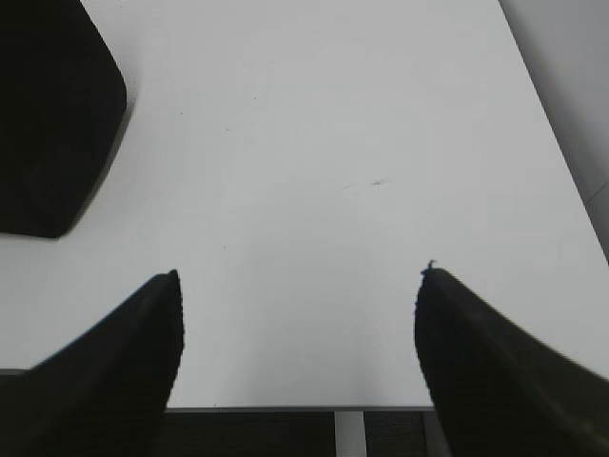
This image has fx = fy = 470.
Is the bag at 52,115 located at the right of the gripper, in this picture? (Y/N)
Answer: N.
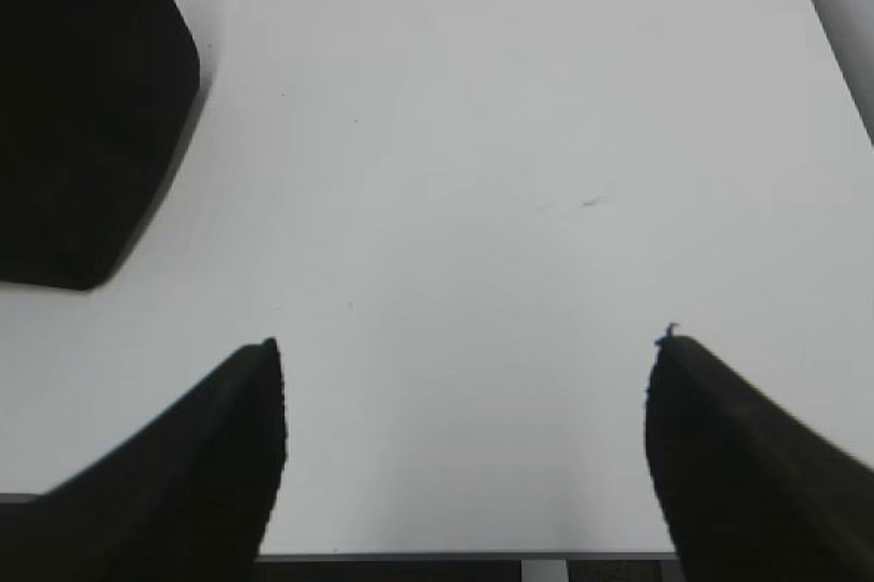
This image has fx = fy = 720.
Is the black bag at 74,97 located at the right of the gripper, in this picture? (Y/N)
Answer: N.
